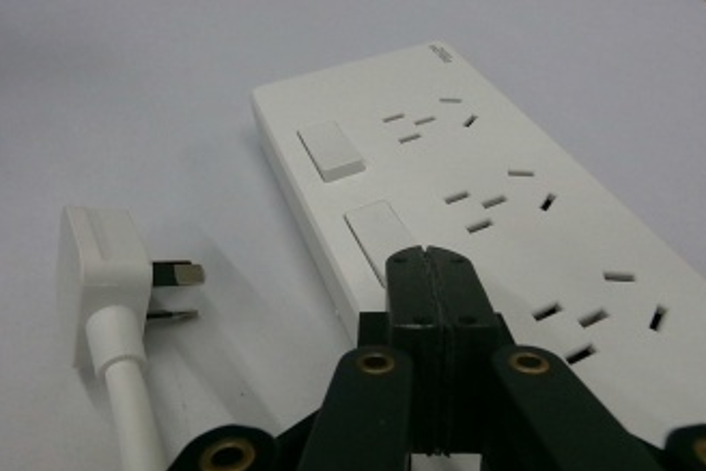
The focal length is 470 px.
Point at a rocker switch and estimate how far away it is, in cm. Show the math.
Location: (382, 231)
Endpoints: (361, 251), (404, 225)
Size in the image = √((404 - 361)² + (251 - 225)²) = 50 px
Actual size ≈ 1.4 cm
Depth = focal length × actual size / size in the image = 470 × 1.4 / 50 = 13.2 cm
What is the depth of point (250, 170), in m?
0.185
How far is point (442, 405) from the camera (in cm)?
7.6
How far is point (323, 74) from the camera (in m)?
0.183
